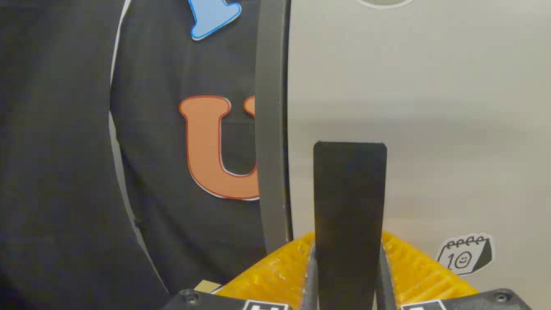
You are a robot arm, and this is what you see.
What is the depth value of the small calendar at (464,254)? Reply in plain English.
The small calendar at (464,254) appears at a camera distance of 5.1 in.
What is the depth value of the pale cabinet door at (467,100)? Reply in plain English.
The pale cabinet door at (467,100) appears at a camera distance of 4.4 in.
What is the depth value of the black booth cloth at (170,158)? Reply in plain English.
The black booth cloth at (170,158) appears at a camera distance of 29.8 in.
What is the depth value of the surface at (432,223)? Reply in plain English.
The surface at (432,223) appears at a camera distance of 5.1 in.
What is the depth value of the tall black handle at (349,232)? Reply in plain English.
The tall black handle at (349,232) appears at a camera distance of 4.4 in.
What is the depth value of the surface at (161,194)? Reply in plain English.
The surface at (161,194) appears at a camera distance of 30.9 in.
